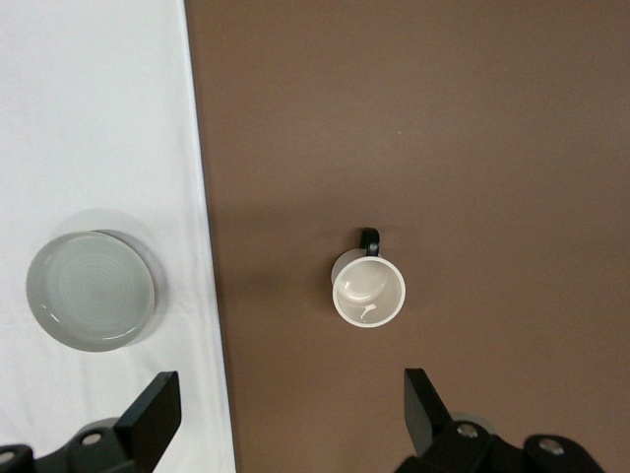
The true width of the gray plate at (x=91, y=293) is 183 millimeters.
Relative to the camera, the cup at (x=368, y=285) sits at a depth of 579 millimeters.
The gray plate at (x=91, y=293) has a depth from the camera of 566 millimeters.
